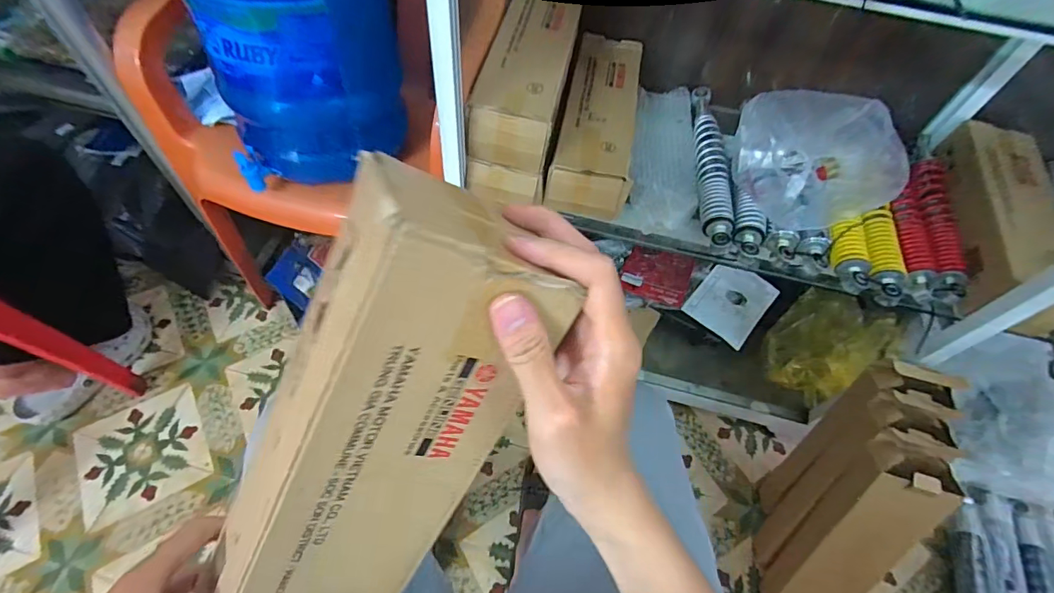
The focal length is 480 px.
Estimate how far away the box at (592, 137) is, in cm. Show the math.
Endpoints: (617, 40), (581, 215)
Actual span ~ 27.5 cm
Span in pixels = sqrt((617 - 581)**2 + (215 - 40)**2) = 179 px
Distance = focal length * actual span / span in pixels = 480 * 27.5 / 179 = 73.7 cm
